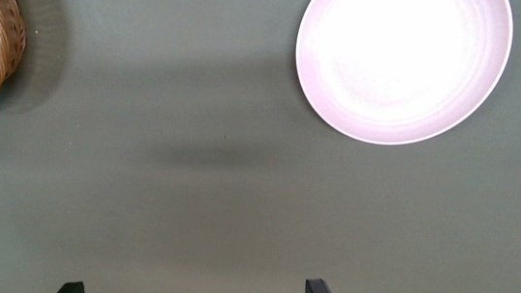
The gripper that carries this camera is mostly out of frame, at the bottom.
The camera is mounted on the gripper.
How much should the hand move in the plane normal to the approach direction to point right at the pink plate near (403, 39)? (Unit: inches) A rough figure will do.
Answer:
The gripper should go 8 in right and 6 in up.
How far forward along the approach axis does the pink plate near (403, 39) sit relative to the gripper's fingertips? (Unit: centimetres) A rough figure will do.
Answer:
23 cm forward.
